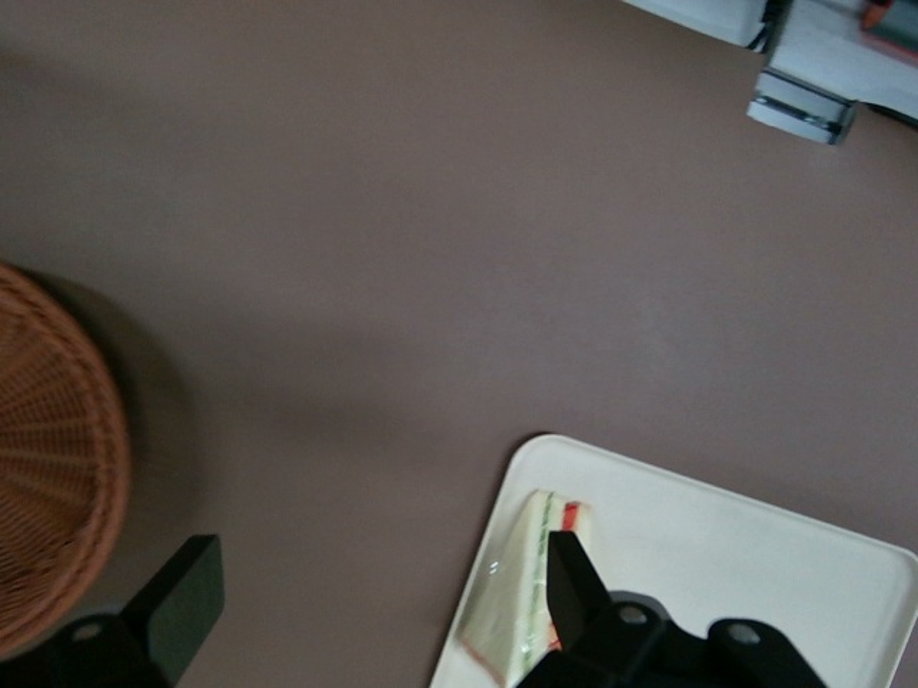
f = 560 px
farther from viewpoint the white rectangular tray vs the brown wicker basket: the white rectangular tray
